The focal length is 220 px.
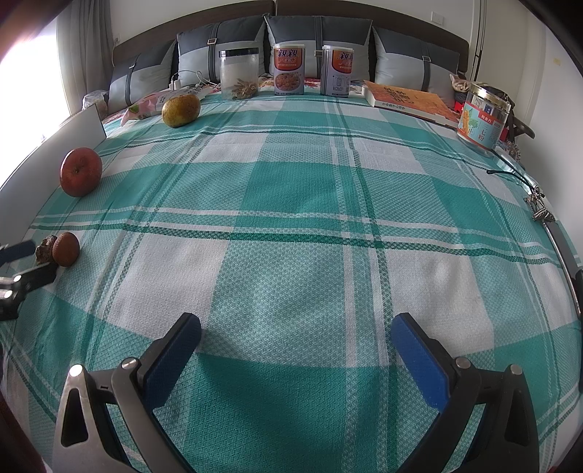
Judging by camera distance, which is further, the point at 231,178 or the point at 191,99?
the point at 191,99

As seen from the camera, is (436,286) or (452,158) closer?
(436,286)

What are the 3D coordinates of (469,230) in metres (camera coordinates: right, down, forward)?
(0.152, -0.018, 0.152)

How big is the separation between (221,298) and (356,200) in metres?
0.123

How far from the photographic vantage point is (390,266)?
131mm

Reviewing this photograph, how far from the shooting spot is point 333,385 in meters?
0.090

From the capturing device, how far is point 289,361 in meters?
0.098

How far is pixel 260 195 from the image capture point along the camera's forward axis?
0.567ft

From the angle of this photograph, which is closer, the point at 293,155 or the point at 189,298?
the point at 189,298

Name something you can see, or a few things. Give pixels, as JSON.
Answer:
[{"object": "dark headboard", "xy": [418, 35]}]

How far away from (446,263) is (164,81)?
159.5 cm

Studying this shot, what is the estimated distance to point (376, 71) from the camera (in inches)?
35.19

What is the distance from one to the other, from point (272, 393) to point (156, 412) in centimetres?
6.4

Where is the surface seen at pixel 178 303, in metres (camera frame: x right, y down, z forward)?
(-0.067, 0.031, 0.115)

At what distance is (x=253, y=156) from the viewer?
0.212 metres

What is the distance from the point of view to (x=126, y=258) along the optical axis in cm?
13.3

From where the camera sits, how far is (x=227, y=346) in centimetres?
10.1

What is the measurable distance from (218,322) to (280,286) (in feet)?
0.131
